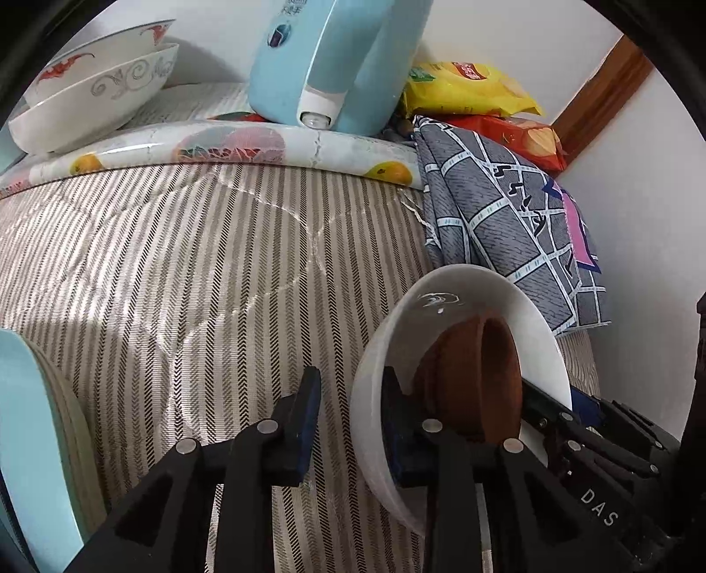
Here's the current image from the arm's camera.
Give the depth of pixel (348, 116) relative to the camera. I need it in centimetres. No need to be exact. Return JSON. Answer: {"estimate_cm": 18}
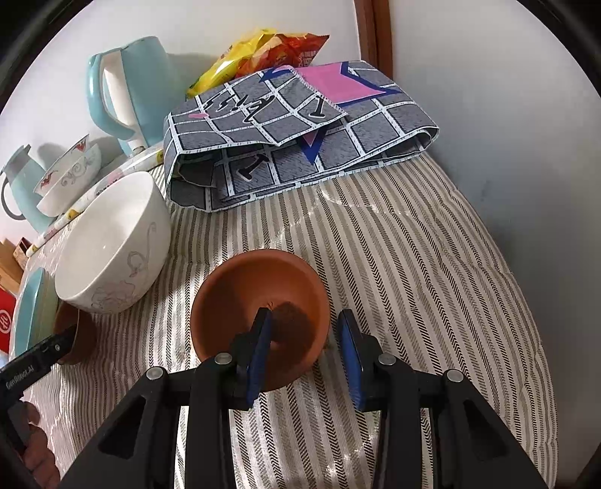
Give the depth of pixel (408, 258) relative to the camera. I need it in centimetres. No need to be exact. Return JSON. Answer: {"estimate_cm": 14}
